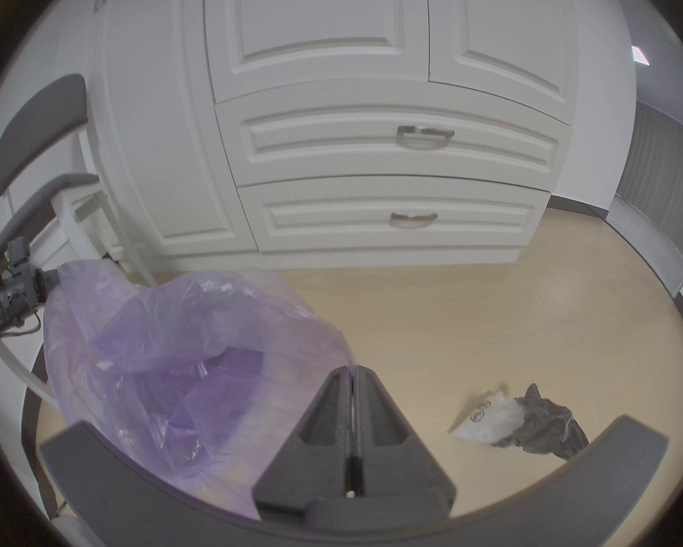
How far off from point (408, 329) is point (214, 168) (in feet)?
1.810

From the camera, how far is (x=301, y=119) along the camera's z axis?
0.960 feet

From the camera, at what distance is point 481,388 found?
28.9 centimetres

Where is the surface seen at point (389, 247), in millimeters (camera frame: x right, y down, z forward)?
(126, -67, 500)

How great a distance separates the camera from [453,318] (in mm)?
409

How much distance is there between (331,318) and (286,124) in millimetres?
410

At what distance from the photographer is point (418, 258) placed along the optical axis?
52.2cm

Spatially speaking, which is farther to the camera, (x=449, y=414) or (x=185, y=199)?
(x=185, y=199)

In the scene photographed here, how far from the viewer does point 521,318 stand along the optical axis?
378 millimetres

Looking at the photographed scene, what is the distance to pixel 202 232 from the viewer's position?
18.77 inches

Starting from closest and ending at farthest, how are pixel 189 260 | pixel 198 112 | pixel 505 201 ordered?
1. pixel 198 112
2. pixel 505 201
3. pixel 189 260

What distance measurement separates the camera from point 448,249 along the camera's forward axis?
0.494m

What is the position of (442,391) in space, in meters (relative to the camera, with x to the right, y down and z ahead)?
(0.182, 0.216, 0.303)

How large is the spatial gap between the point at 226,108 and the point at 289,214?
26.1 centimetres

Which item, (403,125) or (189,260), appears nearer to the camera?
(403,125)

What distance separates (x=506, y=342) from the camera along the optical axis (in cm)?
34.3

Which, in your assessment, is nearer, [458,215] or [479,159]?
[479,159]

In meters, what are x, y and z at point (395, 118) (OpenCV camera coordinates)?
(0.095, -0.275, 0.284)

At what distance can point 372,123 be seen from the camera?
0.962 feet

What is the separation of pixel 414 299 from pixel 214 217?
0.543 meters

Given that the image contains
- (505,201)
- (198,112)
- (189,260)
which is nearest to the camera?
(198,112)

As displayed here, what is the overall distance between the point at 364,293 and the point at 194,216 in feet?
1.615

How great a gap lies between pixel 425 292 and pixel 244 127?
54.6cm
